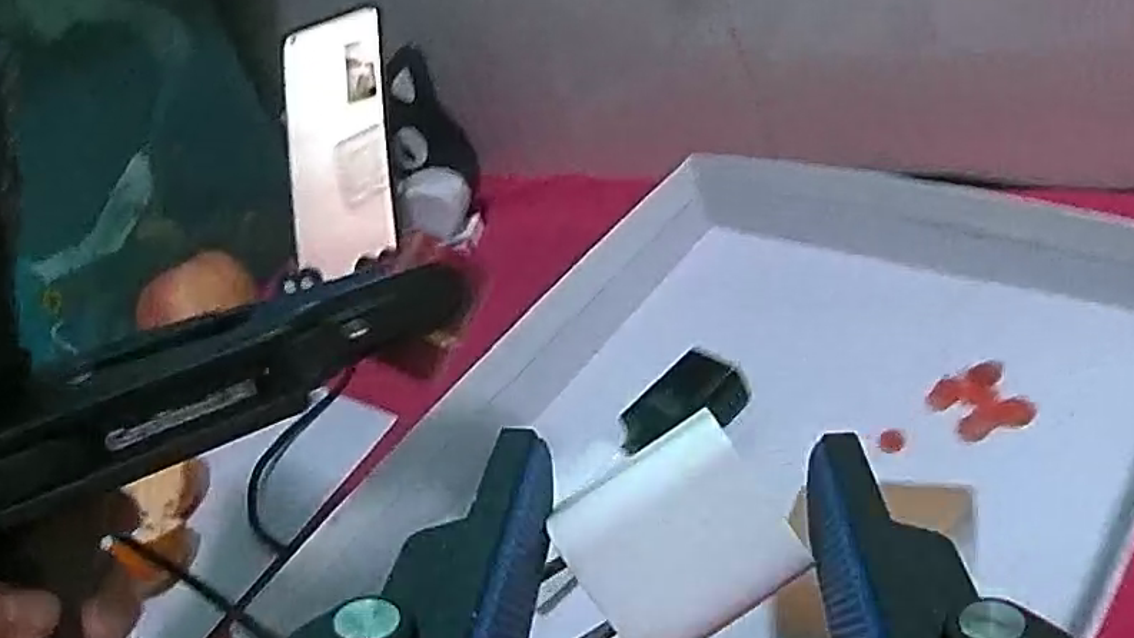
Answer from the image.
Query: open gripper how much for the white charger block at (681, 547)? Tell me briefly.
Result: 2.6 cm wide.
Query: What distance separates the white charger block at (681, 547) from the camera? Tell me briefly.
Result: Around 10.5 cm.
